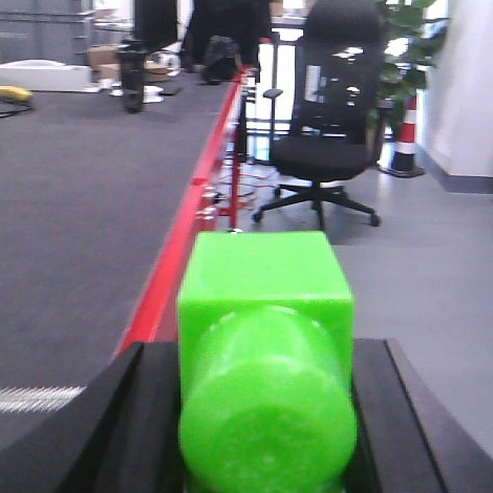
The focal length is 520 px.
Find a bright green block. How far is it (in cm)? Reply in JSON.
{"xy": [264, 304], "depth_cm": 9.0}
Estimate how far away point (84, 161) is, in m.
1.15
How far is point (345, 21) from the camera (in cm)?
246.4
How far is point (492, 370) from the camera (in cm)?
168.5
